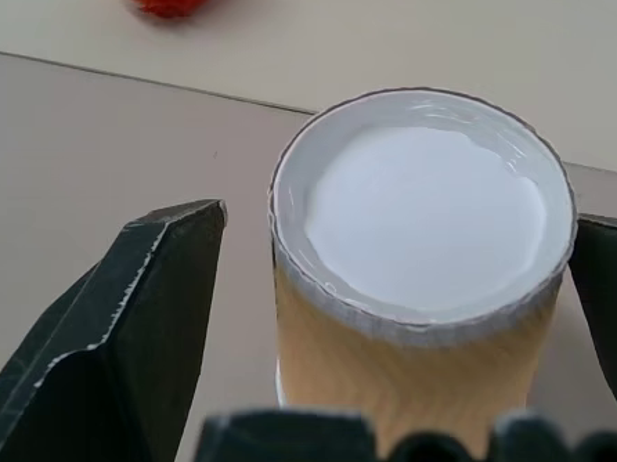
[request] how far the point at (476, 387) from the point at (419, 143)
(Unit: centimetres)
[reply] 4.4 cm
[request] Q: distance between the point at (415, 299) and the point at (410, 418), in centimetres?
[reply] 2.4 cm
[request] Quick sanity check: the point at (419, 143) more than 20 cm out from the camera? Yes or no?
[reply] no
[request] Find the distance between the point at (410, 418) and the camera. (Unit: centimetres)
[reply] 9.2 cm
